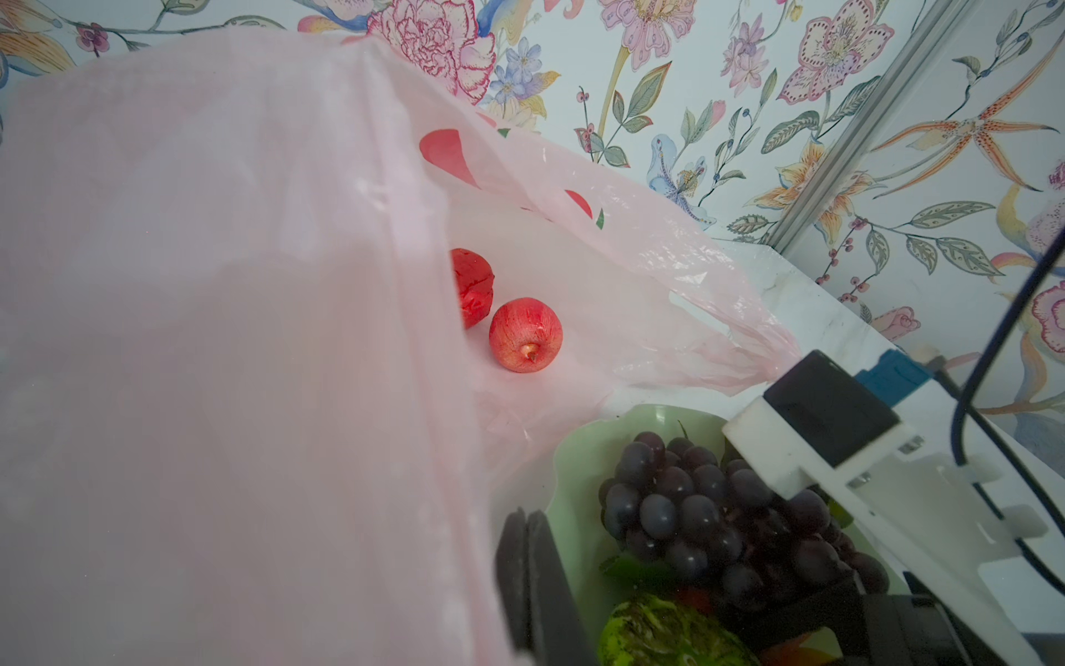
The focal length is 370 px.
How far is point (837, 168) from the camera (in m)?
0.711
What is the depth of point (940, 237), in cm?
59.6
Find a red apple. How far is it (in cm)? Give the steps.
Position in the image: (526, 334)
Edges: (526, 297), (526, 373)
Apparent size = 373 - 297 = 76 px
Physical size ≈ 6.0 cm
Distance from the camera = focal length × physical size / apparent size = 370 × 6.0 / 76 = 29.2 cm
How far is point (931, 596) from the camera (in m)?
0.128
